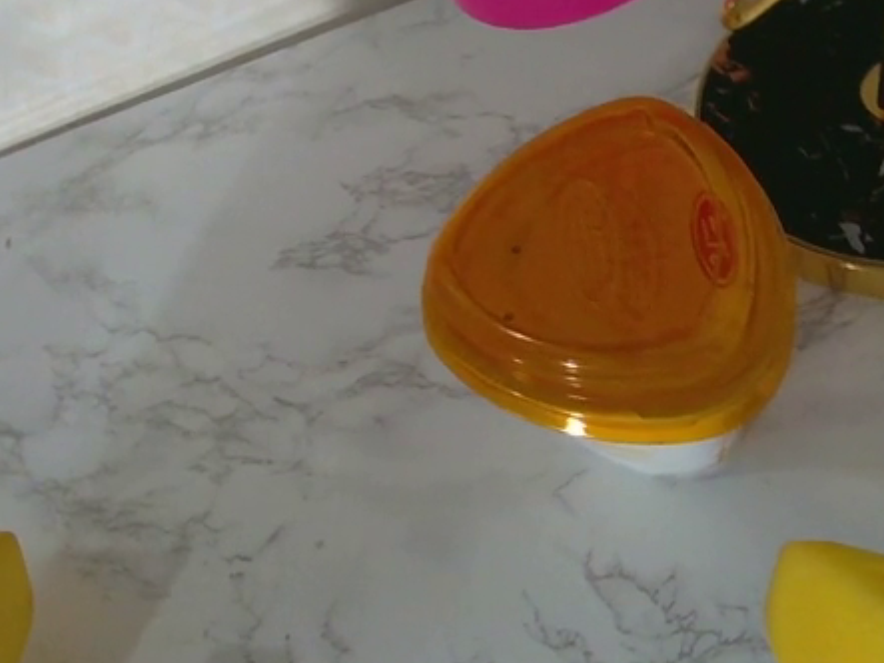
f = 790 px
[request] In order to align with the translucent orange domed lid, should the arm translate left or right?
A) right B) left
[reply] A
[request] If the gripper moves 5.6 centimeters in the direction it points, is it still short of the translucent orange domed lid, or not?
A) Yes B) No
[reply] A
